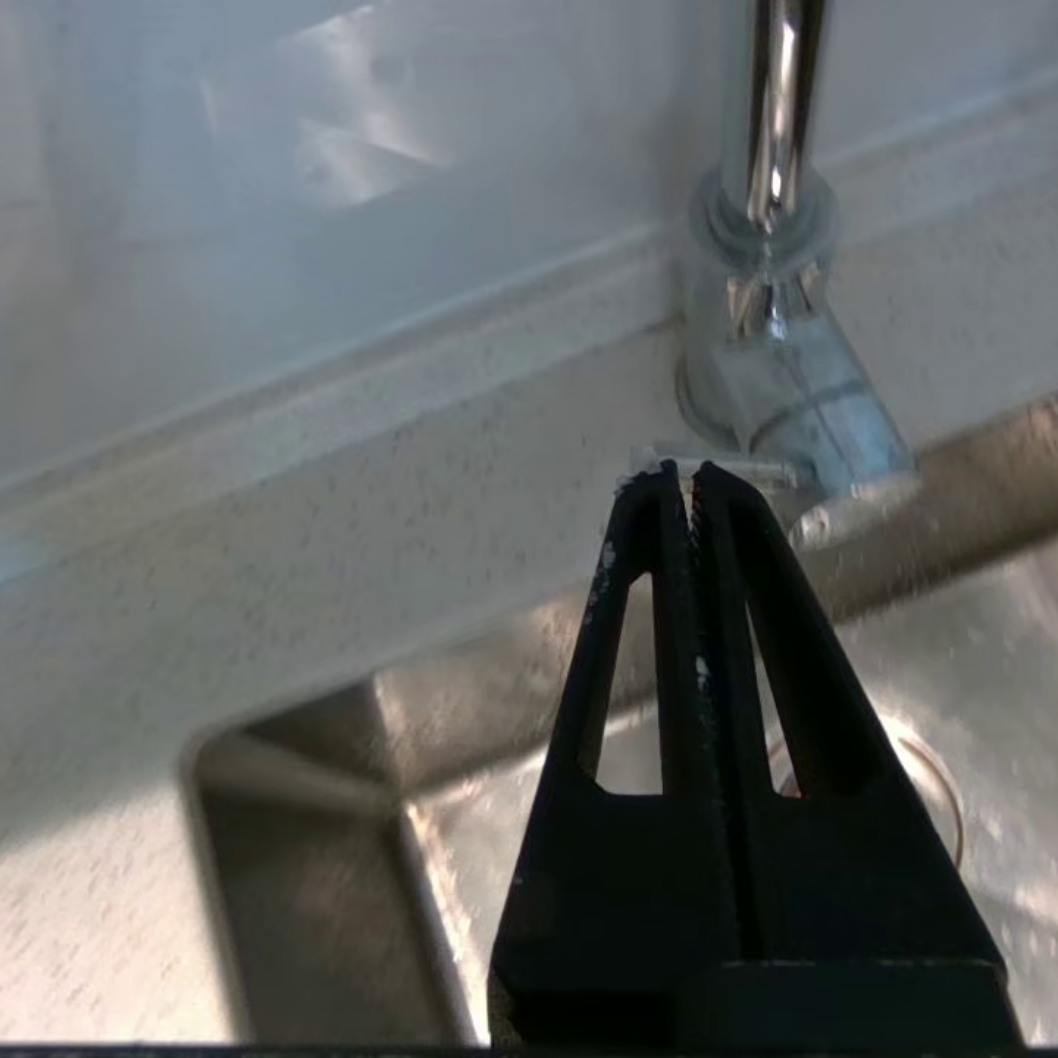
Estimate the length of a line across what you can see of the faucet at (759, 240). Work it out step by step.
Actual span ≈ 12.9 cm
Edges: (727, 73), (812, 509)
Span in pixels = √((812 - 727)² + (509 - 73)²) = 444 px
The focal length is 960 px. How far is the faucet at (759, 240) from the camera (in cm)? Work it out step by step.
Depth = focal length × actual span / span in pixels = 960 × 12.9 / 444 = 27.9 cm
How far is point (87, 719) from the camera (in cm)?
37.1
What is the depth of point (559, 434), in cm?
39.5
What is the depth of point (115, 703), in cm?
37.3
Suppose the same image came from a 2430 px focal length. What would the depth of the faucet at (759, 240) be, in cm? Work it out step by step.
Depth = focal length × actual span / span in pixels = 2430 × 12.9 / 444 = 70.6 cm
